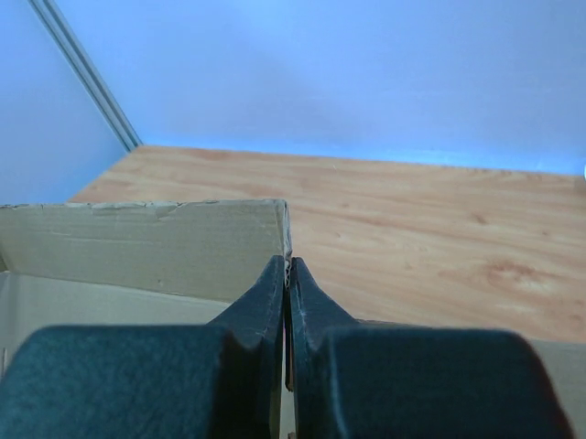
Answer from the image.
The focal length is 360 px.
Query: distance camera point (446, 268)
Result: Approximately 33 cm
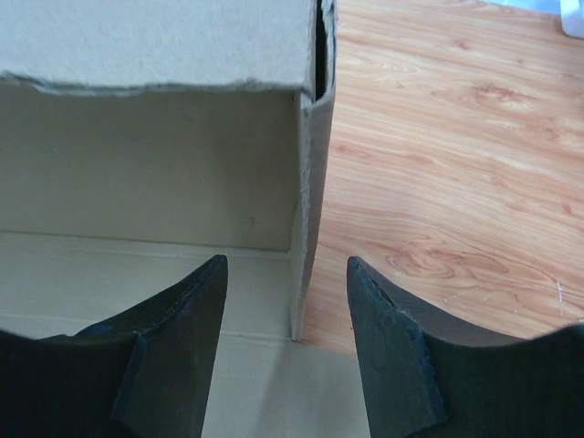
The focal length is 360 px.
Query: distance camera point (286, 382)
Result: Approximately 21 cm
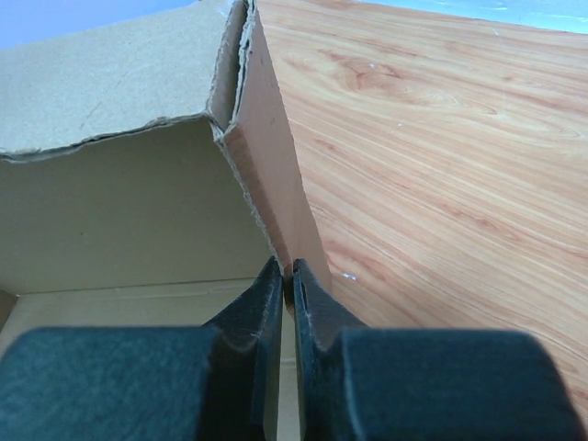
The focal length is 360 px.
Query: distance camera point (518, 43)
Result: Approximately 37 cm
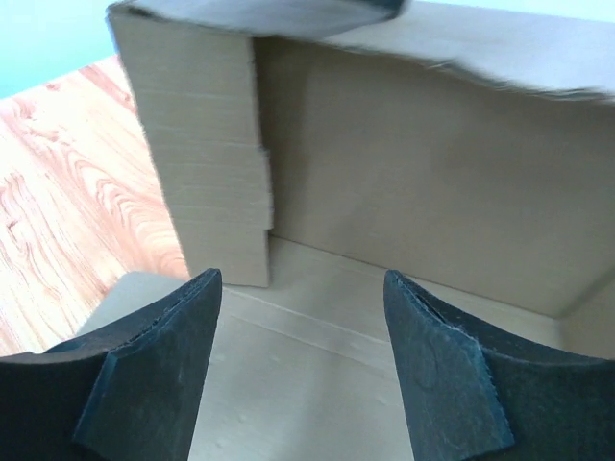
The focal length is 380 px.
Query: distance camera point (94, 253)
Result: Approximately 30 cm
